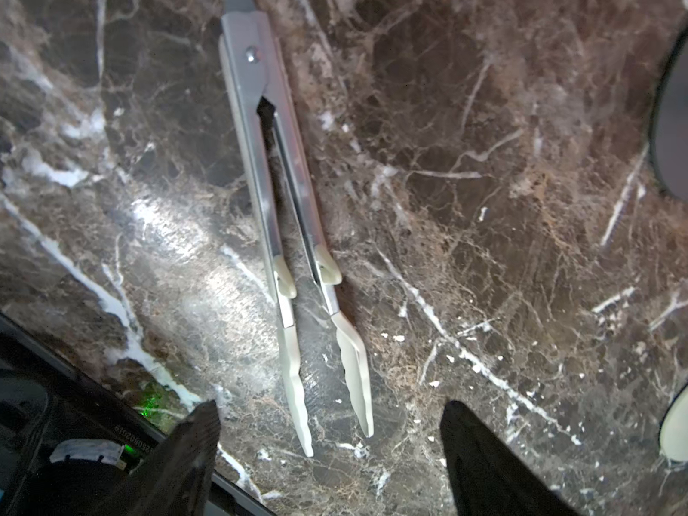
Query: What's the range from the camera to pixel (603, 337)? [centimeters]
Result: ~26.2 centimeters
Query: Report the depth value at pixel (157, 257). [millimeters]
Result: ~150 millimeters
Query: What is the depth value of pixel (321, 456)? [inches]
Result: ~9.0 inches
